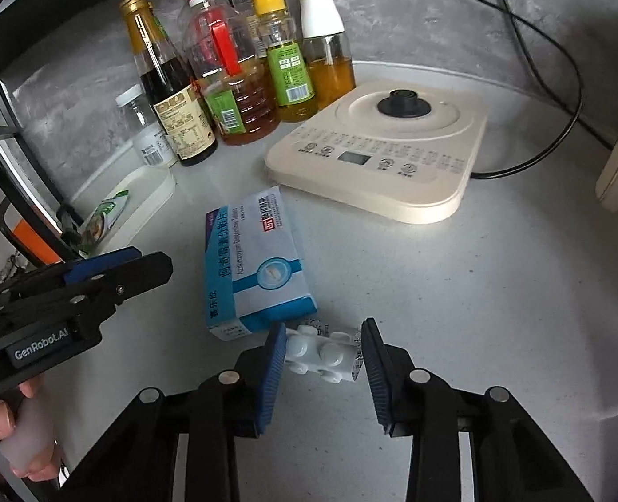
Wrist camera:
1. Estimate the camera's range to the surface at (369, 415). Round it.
12 cm
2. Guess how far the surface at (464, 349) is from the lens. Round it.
12 cm
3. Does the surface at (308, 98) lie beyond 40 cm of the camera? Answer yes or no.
no
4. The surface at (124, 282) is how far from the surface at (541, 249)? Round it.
26 cm
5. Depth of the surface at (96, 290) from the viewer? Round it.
9 cm
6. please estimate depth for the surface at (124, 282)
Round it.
11 cm
